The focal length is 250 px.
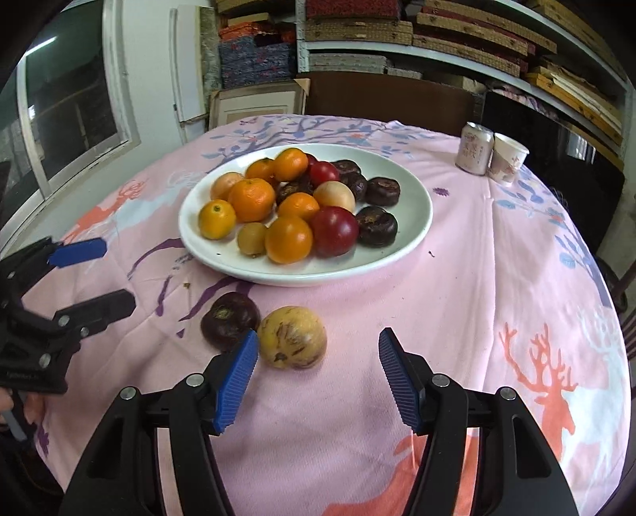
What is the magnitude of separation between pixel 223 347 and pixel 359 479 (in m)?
0.115

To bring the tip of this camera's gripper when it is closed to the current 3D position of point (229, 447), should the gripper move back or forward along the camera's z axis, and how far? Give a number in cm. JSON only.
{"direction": "back", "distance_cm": 2.3}

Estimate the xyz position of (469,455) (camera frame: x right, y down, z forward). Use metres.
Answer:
(0.089, 0.110, 0.093)

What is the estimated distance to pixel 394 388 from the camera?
9.1 centimetres

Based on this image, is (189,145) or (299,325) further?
(189,145)

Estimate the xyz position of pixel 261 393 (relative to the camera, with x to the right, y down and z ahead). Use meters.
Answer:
(-0.035, 0.074, 0.133)

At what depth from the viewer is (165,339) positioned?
0.155 metres

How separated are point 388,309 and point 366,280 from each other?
0.031 meters

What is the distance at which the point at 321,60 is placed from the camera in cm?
92.0

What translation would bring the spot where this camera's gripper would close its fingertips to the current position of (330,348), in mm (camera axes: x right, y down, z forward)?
(6, 14, 26)

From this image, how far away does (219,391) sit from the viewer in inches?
2.79

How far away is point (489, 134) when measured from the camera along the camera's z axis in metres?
0.302

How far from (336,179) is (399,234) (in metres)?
0.082

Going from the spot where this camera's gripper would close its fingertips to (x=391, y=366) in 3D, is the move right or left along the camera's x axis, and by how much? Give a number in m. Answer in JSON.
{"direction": "right", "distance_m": 0.030}

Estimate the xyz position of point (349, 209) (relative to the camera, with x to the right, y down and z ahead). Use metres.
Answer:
(0.026, -0.054, 0.210)

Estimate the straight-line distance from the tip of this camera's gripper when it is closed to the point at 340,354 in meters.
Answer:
0.031

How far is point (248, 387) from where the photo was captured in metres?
0.135

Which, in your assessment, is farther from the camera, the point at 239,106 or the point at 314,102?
the point at 239,106

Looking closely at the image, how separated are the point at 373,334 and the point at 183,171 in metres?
0.402

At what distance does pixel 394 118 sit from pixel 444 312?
1134mm

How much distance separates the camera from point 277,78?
3.555ft

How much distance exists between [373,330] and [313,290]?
54 mm

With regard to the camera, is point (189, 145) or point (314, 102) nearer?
point (189, 145)

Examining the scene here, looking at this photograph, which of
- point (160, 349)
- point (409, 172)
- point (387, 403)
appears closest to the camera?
point (387, 403)

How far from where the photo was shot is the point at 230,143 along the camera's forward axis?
453mm

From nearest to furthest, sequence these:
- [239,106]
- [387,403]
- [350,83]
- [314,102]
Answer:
[387,403] → [350,83] → [314,102] → [239,106]

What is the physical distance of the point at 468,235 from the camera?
0.764ft
